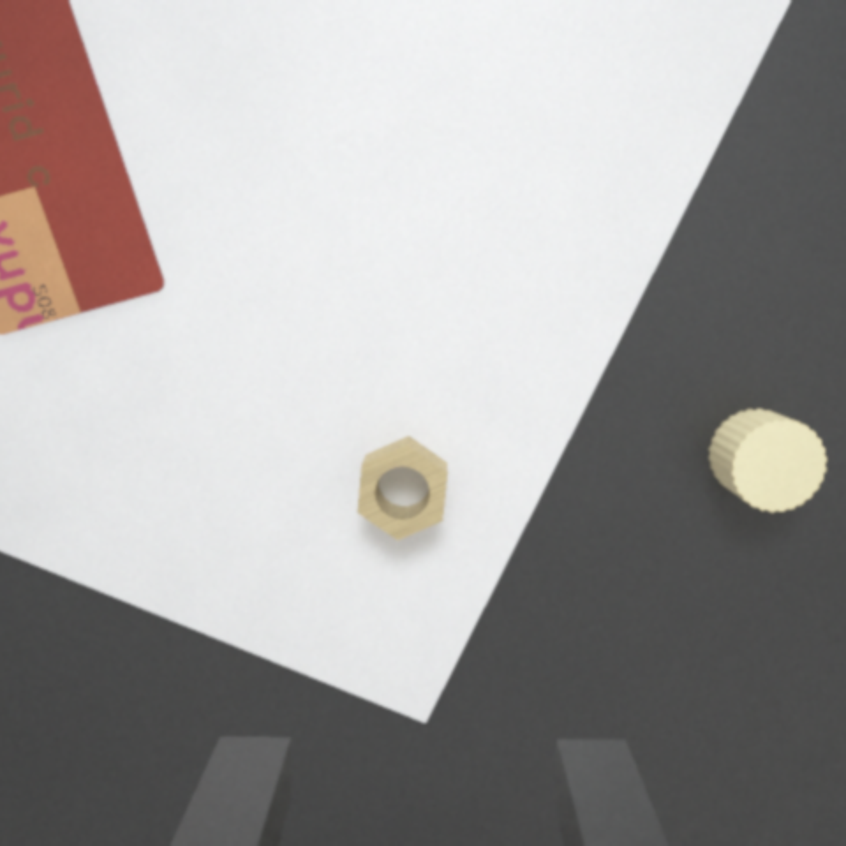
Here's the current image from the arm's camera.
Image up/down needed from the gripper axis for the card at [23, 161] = Up.
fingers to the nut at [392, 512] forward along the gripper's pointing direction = 117 millimeters.
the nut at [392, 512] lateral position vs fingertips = Left: 11 millimeters.
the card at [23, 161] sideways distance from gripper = Left: 115 millimeters.
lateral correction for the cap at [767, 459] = Right.
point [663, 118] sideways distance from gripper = Right: 68 millimeters.
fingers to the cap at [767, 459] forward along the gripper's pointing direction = 109 millimeters.
